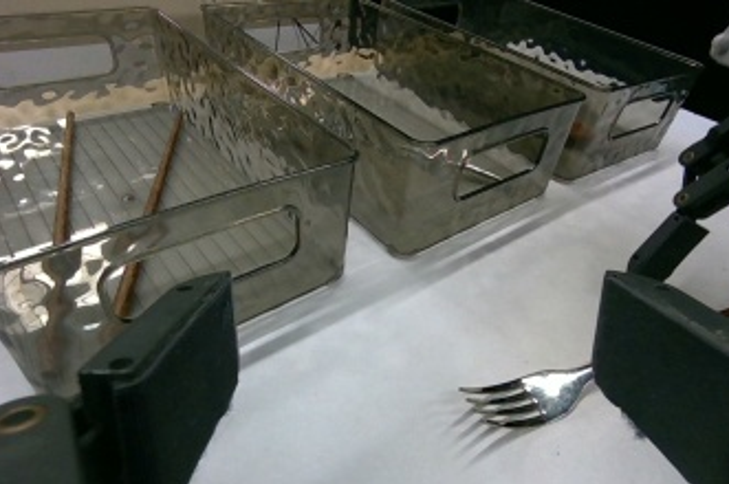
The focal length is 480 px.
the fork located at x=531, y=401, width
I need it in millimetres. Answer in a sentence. A gripper closing on the fork located at x=531, y=401 needs an opening of about 24 mm.
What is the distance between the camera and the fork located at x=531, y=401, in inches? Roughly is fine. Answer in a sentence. The fork located at x=531, y=401 lies at roughly 9 in from the camera.
